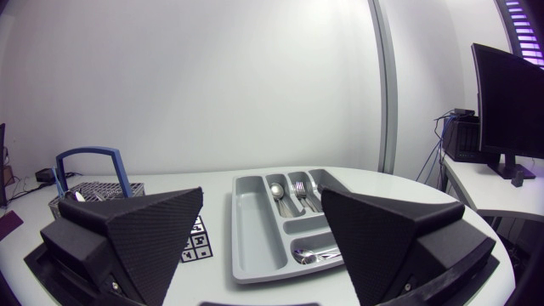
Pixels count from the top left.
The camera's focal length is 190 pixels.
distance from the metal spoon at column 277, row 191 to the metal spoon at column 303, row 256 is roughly two hundred sixty-one millimetres
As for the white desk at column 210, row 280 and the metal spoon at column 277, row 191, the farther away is the metal spoon.
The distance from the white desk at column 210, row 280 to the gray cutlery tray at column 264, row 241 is one hundred thirty-four millimetres.
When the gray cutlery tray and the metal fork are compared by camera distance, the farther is the metal fork.
